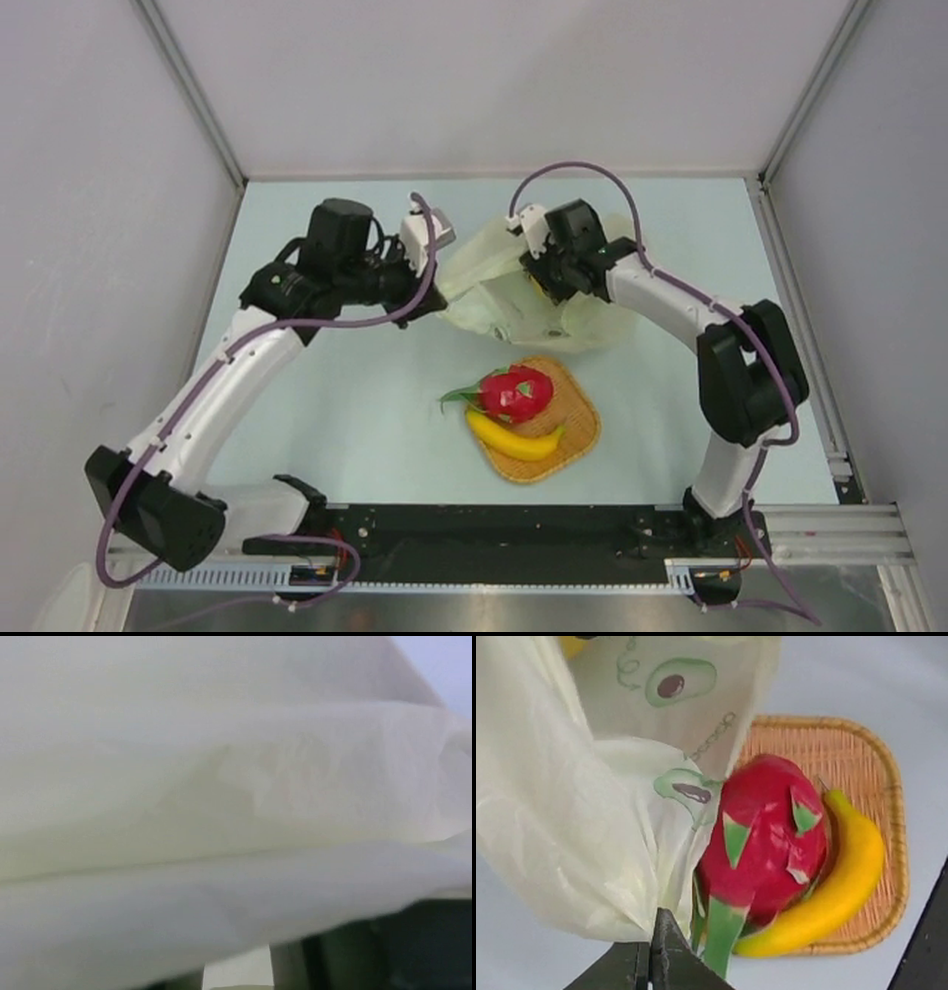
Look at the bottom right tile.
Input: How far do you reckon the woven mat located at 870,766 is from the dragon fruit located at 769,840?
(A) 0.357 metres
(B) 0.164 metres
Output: B
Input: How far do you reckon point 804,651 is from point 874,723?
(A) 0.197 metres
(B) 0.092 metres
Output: B
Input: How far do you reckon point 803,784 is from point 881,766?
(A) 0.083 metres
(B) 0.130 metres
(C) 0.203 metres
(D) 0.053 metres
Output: B
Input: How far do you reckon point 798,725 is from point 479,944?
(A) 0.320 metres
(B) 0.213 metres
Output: A
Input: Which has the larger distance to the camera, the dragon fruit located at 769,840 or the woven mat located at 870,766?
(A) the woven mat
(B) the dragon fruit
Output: A
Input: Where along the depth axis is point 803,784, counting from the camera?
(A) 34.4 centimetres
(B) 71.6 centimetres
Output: A
